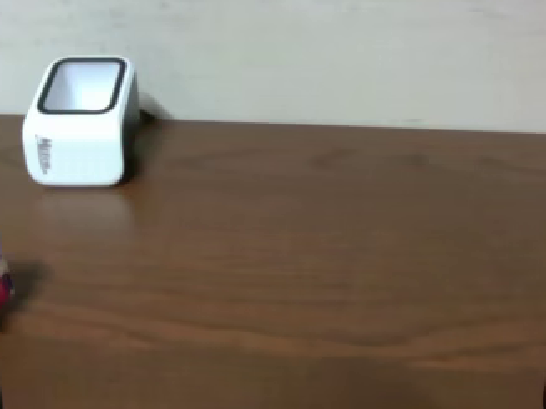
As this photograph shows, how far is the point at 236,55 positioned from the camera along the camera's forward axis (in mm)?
567

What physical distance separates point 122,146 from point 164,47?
154mm

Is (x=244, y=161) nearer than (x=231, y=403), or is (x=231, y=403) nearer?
(x=231, y=403)

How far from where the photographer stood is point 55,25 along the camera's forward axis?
1.861 ft

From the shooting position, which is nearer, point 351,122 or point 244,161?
point 244,161

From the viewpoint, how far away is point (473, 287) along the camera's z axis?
1.194 ft

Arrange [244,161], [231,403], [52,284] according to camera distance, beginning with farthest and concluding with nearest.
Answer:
[244,161] → [52,284] → [231,403]

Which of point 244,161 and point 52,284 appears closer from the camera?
point 52,284

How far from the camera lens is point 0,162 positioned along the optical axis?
0.523 metres

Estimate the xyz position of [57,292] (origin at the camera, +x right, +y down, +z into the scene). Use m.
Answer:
(-0.144, 0.059, 0.360)

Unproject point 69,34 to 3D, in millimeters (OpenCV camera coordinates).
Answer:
(-217, -181, 570)

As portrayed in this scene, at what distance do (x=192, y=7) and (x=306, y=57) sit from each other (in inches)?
4.95

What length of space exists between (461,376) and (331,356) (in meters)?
0.072

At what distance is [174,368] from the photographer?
11.97 inches

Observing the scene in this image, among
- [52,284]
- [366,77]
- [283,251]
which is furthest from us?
[366,77]

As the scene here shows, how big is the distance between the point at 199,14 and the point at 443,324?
0.387m

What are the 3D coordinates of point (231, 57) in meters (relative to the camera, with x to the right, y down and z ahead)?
(-0.044, -0.154, 0.567)

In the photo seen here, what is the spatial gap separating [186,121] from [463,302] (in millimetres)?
375

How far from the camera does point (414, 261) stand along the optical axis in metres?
0.390

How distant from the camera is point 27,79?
23.61 inches

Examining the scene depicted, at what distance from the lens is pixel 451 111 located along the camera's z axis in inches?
22.66

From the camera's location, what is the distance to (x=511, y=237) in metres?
0.415

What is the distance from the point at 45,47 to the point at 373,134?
36.5cm
